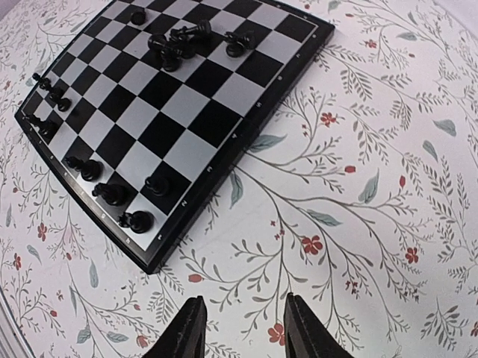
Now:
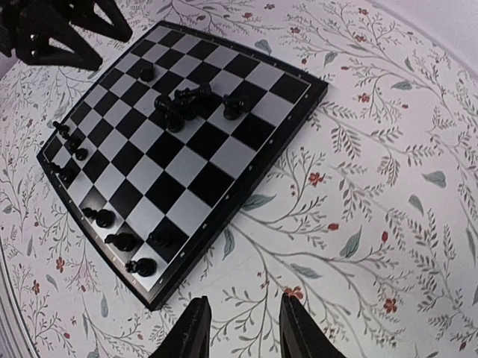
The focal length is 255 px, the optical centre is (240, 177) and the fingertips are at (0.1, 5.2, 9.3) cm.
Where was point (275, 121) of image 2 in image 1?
[283, 59]
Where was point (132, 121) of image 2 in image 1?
[122, 65]
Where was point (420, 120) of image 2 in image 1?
[427, 70]
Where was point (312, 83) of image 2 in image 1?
[319, 25]
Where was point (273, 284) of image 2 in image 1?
[289, 234]
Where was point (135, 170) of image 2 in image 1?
[126, 114]
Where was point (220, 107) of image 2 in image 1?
[222, 45]
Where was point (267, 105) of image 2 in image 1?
[273, 43]
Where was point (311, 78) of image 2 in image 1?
[317, 20]
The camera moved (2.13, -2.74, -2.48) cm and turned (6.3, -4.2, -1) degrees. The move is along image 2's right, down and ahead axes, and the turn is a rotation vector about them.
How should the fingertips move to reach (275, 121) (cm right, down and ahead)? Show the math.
In image 1: (283, 59)
Lens distortion: too large to triangulate
Depth ~ 23.8 cm
Right of the camera ~ 3.4 cm
Down from the camera ~ -5.3 cm
Offset = (right, down, depth) - fingertips = (3.4, -5.3, 23.8) - (0.1, 5.2, 9.3) = (3.3, -10.5, 14.5) cm
Would the fingertips close on that exact spot? no
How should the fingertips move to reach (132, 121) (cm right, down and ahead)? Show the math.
In image 1: (122, 65)
Lens distortion: too large to triangulate
Depth ~ 26.8 cm
Right of the camera ~ -12.2 cm
Down from the camera ~ -6.3 cm
Offset = (right, down, depth) - fingertips = (-12.2, -6.3, 26.8) - (0.1, 5.2, 9.3) = (-12.3, -11.5, 17.5) cm
Would the fingertips close on that exact spot? no
